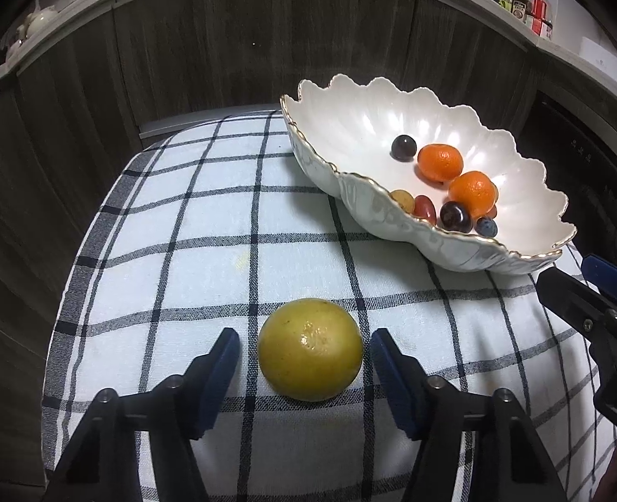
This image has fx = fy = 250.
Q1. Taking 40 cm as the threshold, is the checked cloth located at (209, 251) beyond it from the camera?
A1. no

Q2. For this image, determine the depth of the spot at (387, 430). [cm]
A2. ~10 cm

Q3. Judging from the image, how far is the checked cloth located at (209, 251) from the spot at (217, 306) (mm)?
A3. ~42 mm

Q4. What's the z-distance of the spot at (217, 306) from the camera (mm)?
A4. ~137 mm

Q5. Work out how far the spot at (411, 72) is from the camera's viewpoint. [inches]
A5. ~17 in

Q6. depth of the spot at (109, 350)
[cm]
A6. ~11 cm

